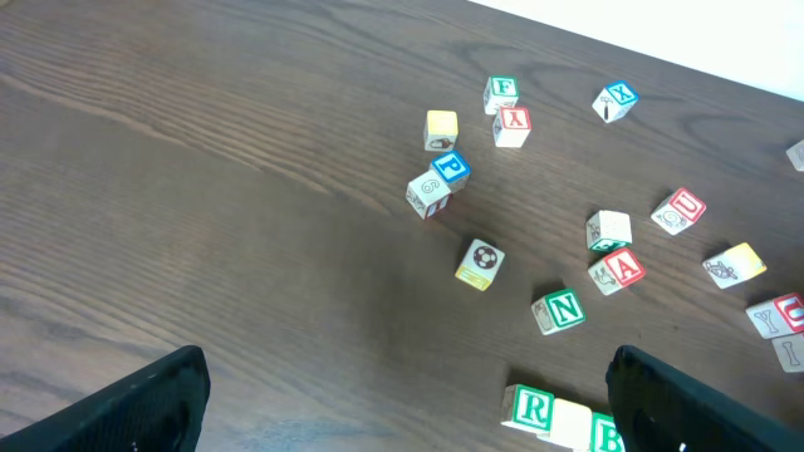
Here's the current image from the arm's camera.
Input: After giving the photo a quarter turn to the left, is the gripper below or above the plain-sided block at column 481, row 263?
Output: below
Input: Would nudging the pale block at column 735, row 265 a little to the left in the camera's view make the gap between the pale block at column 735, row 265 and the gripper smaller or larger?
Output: smaller
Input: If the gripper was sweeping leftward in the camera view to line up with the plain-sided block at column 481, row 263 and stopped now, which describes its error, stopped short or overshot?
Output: overshot
